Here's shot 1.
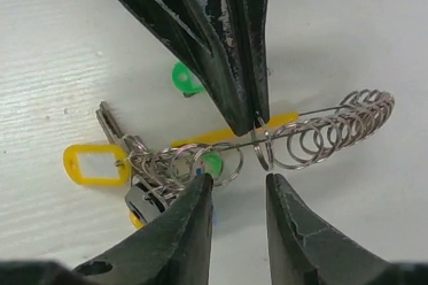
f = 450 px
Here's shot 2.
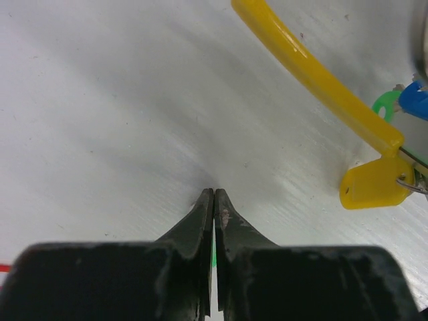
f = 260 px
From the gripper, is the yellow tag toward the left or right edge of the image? right
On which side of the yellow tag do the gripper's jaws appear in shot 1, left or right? right
